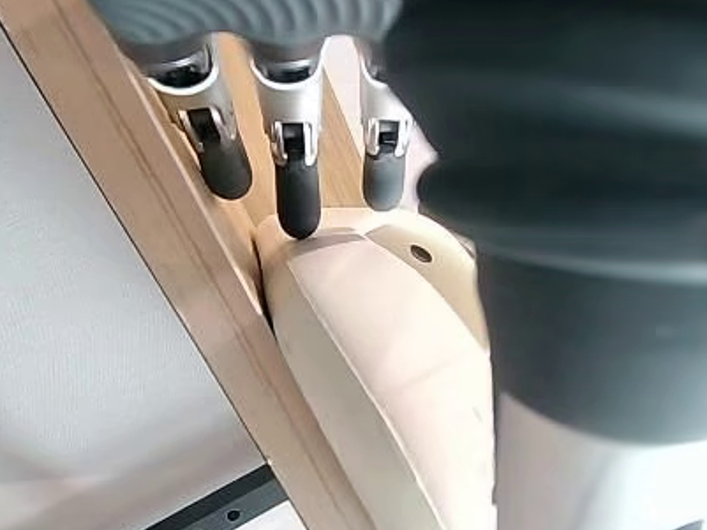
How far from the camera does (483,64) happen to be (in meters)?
0.050

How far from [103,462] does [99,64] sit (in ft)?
1.141

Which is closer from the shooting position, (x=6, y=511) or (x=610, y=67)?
(x=610, y=67)

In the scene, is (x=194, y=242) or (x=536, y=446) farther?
(x=194, y=242)

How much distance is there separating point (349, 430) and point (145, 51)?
0.077 m

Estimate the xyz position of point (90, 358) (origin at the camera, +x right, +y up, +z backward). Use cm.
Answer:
(-17.3, -6.2, -34.2)

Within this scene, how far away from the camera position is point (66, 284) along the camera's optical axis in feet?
1.074

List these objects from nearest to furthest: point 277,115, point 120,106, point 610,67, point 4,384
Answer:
point 610,67, point 120,106, point 277,115, point 4,384

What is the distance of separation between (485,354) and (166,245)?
7.4 cm

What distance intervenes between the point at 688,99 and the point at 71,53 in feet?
0.293

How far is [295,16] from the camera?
6.8 cm

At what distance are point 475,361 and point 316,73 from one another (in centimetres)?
7.1

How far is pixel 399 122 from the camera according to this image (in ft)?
0.440

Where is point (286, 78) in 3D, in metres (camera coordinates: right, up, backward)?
(-0.014, 0.038, -0.112)

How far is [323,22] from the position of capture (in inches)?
2.69

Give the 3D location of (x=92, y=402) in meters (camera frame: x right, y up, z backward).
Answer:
(-0.176, -0.093, -0.349)

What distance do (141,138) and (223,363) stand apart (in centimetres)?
4.5

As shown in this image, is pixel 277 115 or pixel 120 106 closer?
pixel 120 106

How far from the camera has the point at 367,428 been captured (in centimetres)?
10.2

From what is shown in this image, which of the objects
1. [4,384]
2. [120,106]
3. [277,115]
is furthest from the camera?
[4,384]

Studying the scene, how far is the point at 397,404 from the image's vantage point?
10.1cm

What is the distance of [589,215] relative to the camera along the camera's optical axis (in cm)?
4.9

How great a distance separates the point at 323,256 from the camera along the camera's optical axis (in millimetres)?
118
